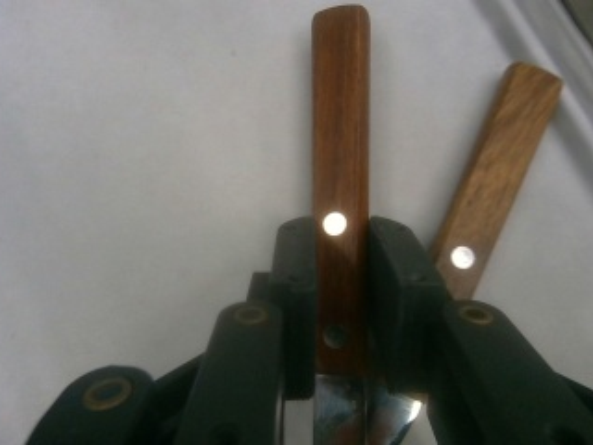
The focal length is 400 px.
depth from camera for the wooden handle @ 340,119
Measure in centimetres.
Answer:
8.9 centimetres
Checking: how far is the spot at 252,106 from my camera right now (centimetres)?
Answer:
12.3 centimetres
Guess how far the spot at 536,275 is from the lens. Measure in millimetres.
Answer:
113 millimetres
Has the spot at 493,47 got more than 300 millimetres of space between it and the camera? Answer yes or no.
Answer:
no
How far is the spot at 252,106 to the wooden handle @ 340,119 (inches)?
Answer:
1.7 inches
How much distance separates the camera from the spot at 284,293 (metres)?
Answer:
0.069 metres
